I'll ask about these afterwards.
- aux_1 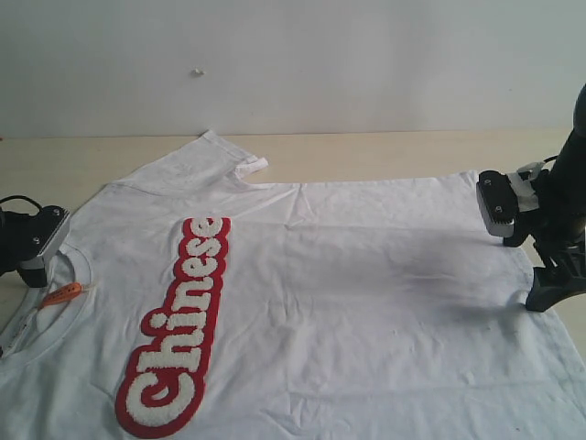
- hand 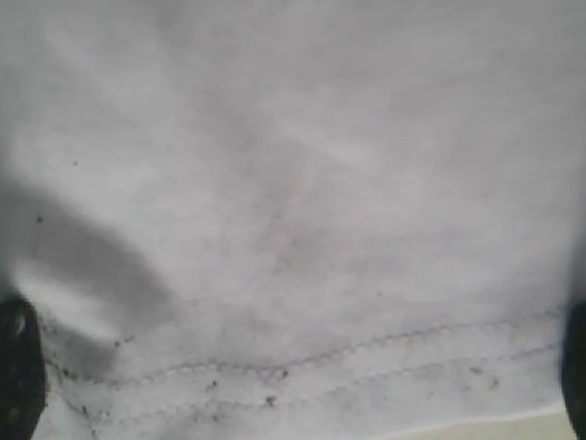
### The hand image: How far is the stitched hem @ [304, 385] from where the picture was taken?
129 mm

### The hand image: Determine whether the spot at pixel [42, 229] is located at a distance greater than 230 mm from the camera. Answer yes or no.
no

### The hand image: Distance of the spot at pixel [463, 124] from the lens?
109 mm

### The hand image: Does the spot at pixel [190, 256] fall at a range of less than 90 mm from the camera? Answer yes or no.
no

